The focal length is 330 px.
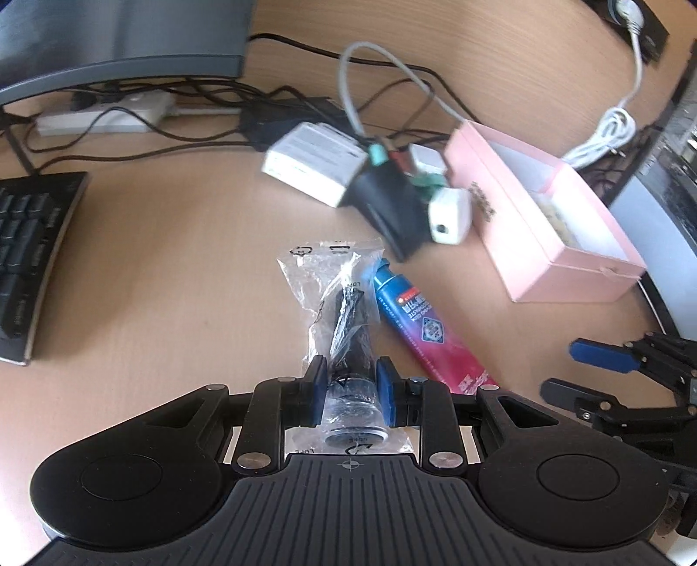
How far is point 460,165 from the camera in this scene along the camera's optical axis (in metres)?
0.320

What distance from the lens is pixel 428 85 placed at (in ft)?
1.067

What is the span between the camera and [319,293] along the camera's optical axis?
0.540 ft

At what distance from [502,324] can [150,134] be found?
0.381 meters

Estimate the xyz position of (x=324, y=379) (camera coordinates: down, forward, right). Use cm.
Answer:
(3.3, 11.7, -0.9)

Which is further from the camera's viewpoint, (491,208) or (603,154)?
(603,154)

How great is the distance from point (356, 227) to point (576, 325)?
22.4 cm

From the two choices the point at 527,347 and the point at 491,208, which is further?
the point at 491,208

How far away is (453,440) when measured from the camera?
6.7cm

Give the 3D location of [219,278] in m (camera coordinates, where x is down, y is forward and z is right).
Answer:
(-0.007, 0.191, -0.080)

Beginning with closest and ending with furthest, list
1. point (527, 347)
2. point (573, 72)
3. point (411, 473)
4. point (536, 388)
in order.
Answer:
1. point (411, 473)
2. point (536, 388)
3. point (527, 347)
4. point (573, 72)

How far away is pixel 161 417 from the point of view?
0.072m

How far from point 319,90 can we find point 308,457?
0.385 metres

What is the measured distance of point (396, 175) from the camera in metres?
0.236

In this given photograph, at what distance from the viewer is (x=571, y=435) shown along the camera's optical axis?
0.201ft

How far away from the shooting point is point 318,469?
5.9cm

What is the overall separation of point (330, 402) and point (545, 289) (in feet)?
0.703

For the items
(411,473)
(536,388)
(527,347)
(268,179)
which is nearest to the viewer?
(411,473)

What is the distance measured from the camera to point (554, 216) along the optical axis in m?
0.323

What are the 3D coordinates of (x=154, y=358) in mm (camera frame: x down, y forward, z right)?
(36, 149, -104)

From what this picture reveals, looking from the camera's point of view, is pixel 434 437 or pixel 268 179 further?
pixel 268 179

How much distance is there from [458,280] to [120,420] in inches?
9.59

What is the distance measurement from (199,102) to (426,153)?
0.274 metres
